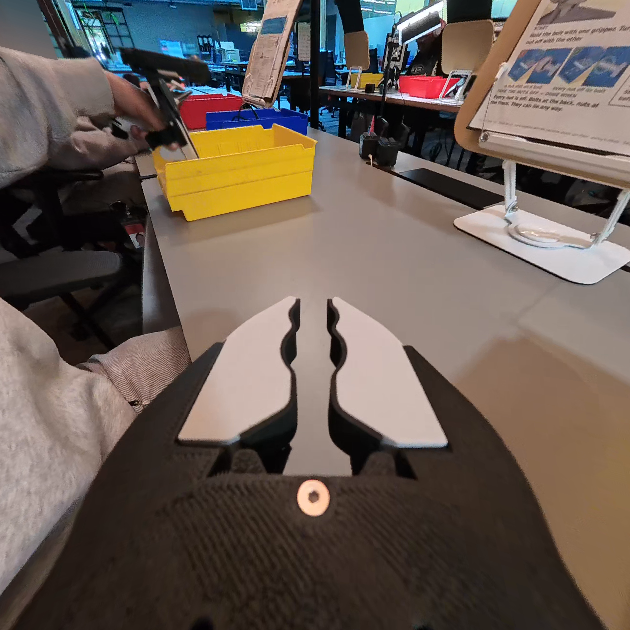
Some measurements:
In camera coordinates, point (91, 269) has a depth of 35.4 cm.
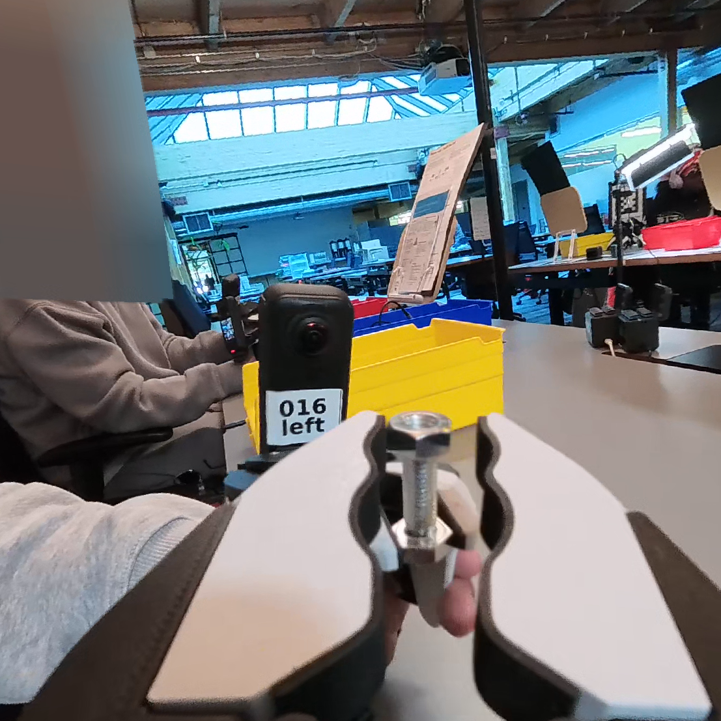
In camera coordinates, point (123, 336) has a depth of 111.7 cm.
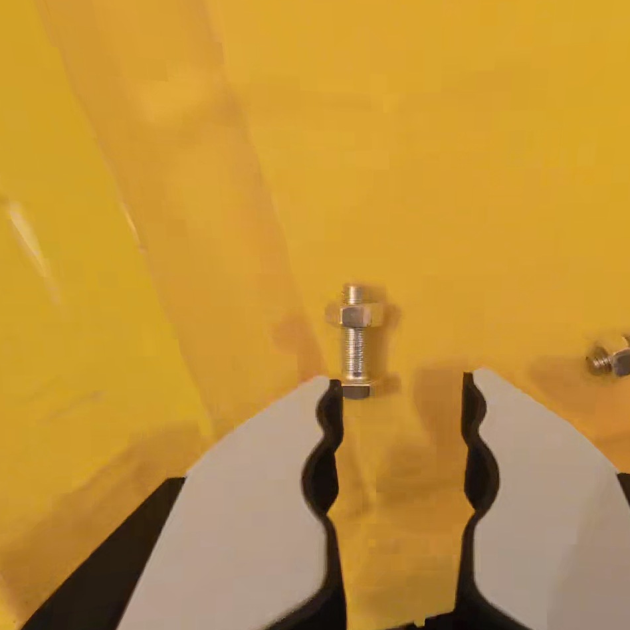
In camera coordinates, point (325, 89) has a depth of 18.4 cm.
